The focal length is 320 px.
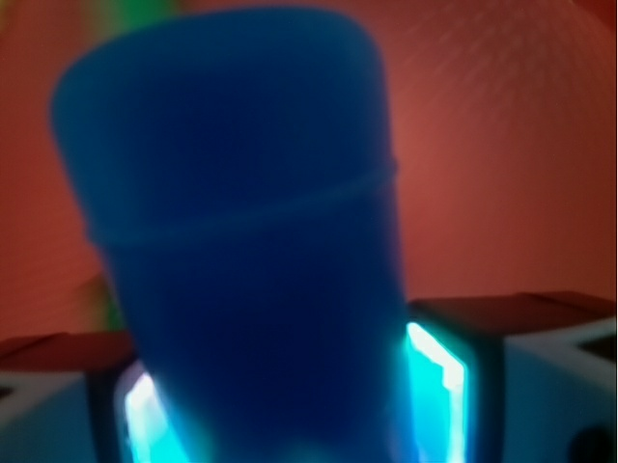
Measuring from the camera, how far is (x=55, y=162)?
10.7 cm

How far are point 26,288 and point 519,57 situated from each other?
205 millimetres

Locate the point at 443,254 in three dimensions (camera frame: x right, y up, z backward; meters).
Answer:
(0.057, -0.007, -0.119)

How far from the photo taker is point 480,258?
12.0 cm

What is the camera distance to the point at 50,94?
103 millimetres

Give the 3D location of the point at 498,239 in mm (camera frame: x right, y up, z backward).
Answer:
(79, -1, -119)

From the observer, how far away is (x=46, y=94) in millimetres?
103

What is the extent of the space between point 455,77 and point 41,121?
0.480 feet

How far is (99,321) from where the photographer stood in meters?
0.119

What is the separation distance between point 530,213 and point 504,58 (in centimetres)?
5.9

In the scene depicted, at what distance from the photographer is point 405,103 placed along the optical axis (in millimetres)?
108

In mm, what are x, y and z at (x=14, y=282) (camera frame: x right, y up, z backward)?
(-109, -18, -115)

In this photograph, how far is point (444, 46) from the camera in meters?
0.106

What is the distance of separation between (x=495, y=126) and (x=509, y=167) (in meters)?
0.016

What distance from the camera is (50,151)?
0.106 m

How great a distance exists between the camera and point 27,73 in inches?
3.97

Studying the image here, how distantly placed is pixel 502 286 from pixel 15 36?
204mm

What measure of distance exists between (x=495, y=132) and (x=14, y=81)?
174 millimetres
